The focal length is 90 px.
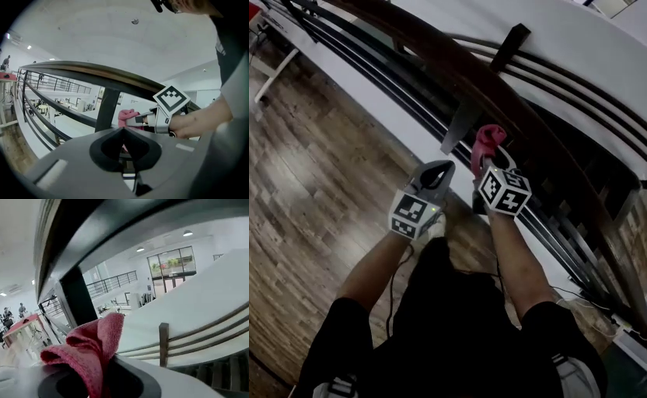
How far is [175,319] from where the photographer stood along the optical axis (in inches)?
57.35

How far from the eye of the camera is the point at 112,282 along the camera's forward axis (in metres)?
5.899

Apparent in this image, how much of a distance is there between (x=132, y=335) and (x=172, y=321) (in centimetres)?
105.2

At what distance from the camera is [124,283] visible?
673.4 cm

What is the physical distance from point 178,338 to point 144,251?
624.8 centimetres

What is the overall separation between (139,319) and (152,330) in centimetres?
32.7

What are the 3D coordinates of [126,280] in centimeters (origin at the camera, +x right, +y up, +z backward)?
(19.5, 131.2, -694.5)

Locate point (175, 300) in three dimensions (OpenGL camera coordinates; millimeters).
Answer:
(760, -15, -1379)

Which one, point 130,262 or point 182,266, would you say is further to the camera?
point 130,262

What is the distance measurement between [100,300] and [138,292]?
4251 millimetres

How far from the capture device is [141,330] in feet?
6.412

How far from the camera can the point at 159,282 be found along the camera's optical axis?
715.4cm

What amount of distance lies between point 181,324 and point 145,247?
18.956 feet

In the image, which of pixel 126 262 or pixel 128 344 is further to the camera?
pixel 126 262

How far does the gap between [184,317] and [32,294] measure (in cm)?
837.2

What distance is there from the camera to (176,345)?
152.7 cm

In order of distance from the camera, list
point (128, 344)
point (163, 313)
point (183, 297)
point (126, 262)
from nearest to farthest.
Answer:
point (183, 297)
point (163, 313)
point (128, 344)
point (126, 262)

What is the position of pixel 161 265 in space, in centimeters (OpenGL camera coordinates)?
(265.5, 235.8, -671.8)

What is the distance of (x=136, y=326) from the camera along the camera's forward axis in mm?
2008

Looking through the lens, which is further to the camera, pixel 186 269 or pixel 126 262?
pixel 126 262

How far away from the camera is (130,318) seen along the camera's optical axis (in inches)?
81.29

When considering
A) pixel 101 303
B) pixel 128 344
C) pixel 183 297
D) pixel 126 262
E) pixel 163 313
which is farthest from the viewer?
pixel 126 262

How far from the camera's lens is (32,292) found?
4.962 meters
